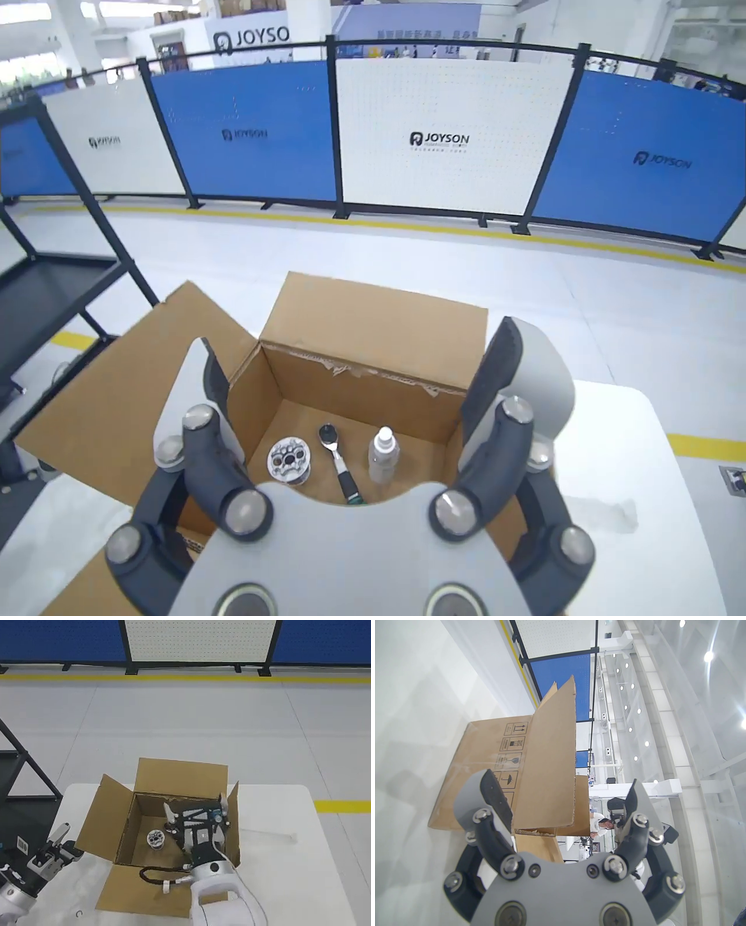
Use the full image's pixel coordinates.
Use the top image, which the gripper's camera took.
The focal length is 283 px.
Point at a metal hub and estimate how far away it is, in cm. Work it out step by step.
Position in the image: (287, 460)
Edge pixels: (267, 461), (310, 461)
Span in the image = 310 - 267 = 43 px
Actual span ≈ 5.8 cm
Depth = focal length × actual span / span in the image = 283 × 5.8 / 43 = 38.2 cm
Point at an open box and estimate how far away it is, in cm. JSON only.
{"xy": [374, 403], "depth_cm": 41.1}
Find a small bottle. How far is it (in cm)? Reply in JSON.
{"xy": [384, 454], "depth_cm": 34.0}
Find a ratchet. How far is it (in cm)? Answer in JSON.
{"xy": [339, 460], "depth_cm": 40.7}
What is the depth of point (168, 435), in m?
0.079
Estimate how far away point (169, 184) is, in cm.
233.9
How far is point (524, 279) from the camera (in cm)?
170.4
